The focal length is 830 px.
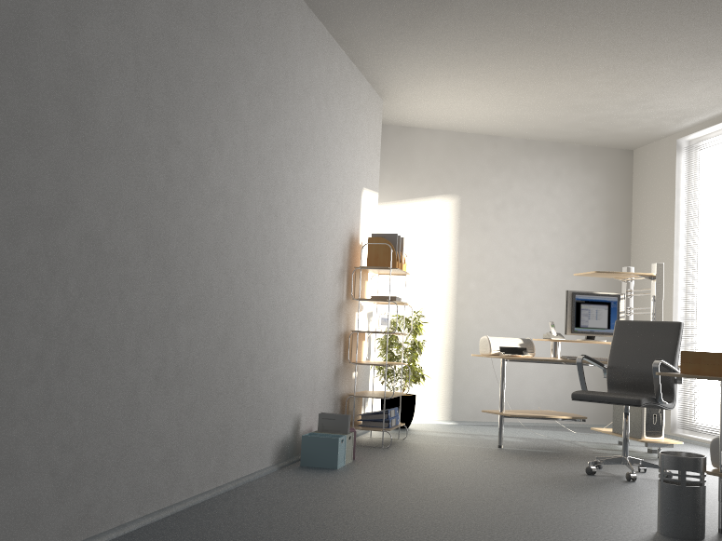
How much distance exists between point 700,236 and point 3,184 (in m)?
6.96

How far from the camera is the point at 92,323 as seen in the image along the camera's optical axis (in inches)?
123

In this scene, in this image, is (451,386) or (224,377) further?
(451,386)

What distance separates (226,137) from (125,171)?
40.0 inches

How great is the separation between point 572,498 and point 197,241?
2.49m

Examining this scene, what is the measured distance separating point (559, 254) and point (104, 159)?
631cm

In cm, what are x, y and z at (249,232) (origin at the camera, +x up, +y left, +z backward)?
(21, 62, -459)

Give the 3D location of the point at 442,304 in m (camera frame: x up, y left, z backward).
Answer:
(-0.35, -0.83, -8.38)

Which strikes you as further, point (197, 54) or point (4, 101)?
point (197, 54)

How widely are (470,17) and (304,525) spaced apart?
11.5 feet

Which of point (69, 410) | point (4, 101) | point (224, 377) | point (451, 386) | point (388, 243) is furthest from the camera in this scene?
point (451, 386)

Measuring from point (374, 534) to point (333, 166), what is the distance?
321 centimetres

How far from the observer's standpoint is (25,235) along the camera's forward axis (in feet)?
8.99

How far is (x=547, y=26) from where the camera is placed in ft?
18.3

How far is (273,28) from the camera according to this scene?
4856 millimetres

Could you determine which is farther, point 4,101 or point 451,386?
point 451,386

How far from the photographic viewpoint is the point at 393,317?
8.27 metres

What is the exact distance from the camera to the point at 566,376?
8619mm

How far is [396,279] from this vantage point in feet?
27.2

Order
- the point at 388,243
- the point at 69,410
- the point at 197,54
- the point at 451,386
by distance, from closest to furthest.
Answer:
the point at 69,410
the point at 197,54
the point at 388,243
the point at 451,386

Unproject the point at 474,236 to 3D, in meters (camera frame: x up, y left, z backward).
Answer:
(0.35, -1.17, -8.51)

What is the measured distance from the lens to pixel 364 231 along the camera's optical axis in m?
7.05

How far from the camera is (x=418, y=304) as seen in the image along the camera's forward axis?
8332 millimetres
